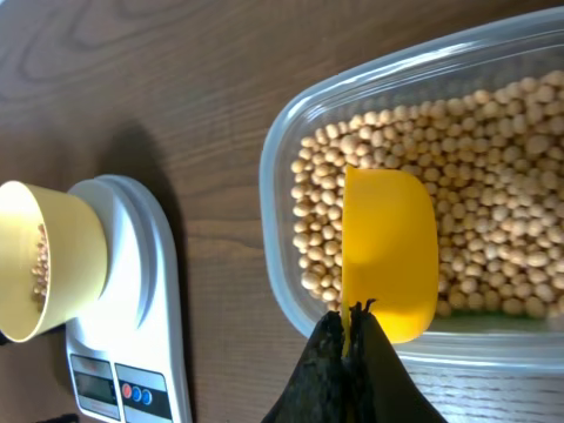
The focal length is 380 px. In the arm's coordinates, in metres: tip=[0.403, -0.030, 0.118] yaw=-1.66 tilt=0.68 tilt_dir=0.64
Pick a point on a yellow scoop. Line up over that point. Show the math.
Yellow scoop: pixel (387, 219)
Going straight down, the gripper lands at: (449, 286)
Error right in the picture ≈ 0.004 m
Error up in the picture ≈ 0.032 m
Picture right, in the arm's axes = (cos(yaw), sin(yaw)) = (cos(-1.66), sin(-1.66)) = (-0.089, -0.996)
Picture up, in the arm's axes = (-sin(yaw), cos(yaw)) = (0.996, -0.089)
Move = error right × picture right + error up × picture up = 0.004 × (-0.089, -0.996) + 0.032 × (0.996, -0.089) = (0.032, -0.007) m
Goal = tip + move = (0.403, -0.030) + (0.032, -0.007) = (0.435, -0.037) m
Distance to move = √(0.032² + (-0.007)²) = 0.033 m
Already lined up (within 0.02 m)? 0.033 ≥ 0.02, so no
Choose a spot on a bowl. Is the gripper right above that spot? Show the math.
Bowl: pixel (15, 250)
Going straight down, the gripper lands at: (449, 286)
Error right in the picture ≈ -0.342 m
Error up in the picture ≈ 0.013 m
Picture right, in the arm's axes = (cos(yaw), sin(yaw)) = (cos(-1.66), sin(-1.66)) = (-0.089, -0.996)
Picture up, in the arm's axes = (-sin(yaw), cos(yaw)) = (0.996, -0.089)
Move = error right × picture right + error up × picture up = -0.342 × (-0.089, -0.996) + 0.013 × (0.996, -0.089) = (0.043, 0.339) m
Goal = tip + move = (0.403, -0.030) + (0.043, 0.339) = (0.446, 0.309) m
Distance to move = √(0.043² + 0.339²) = 0.342 m
Lined up (within 0.02 m)? 0.342 ≥ 0.02, so no
